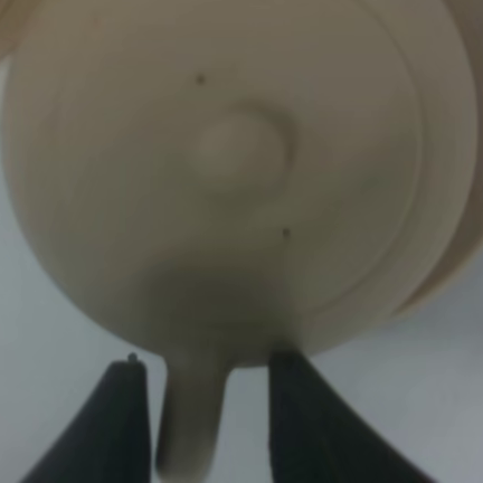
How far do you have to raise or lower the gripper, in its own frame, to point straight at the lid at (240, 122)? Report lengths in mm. 45 millimeters up in the wrist view.
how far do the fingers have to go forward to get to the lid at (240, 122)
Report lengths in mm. 14 millimeters or so.
